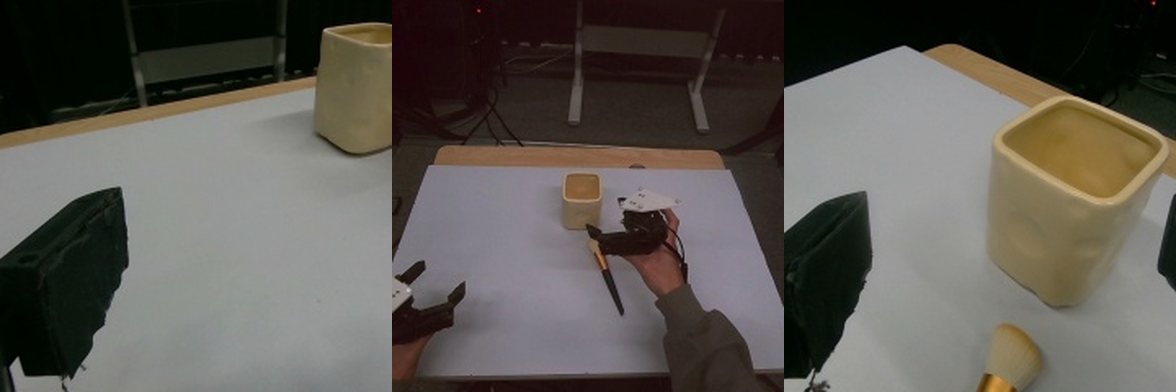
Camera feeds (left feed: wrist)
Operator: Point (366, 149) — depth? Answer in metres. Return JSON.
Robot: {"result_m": 0.341}
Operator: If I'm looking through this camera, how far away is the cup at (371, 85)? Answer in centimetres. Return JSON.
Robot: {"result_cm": 30.3}
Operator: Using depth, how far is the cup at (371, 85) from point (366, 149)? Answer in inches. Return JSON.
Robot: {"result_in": 2.6}
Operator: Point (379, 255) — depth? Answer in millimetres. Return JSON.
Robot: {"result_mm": 239}
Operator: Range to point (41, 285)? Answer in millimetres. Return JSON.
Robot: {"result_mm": 66}
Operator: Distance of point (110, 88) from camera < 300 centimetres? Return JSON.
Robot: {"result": true}
